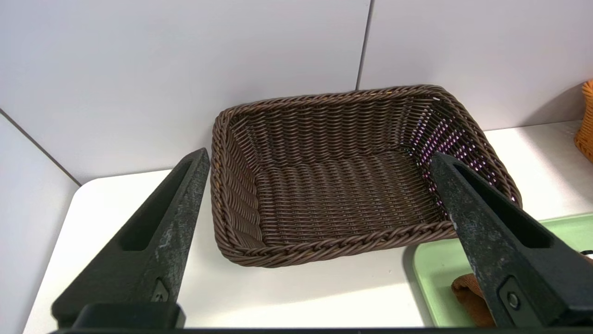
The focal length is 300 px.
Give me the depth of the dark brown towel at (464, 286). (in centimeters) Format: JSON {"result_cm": 30.3}
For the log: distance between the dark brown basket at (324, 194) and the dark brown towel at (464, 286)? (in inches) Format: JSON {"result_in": 7.2}
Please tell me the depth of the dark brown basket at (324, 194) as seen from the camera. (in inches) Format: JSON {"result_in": 15.4}
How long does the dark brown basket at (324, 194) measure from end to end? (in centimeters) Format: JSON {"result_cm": 29.6}
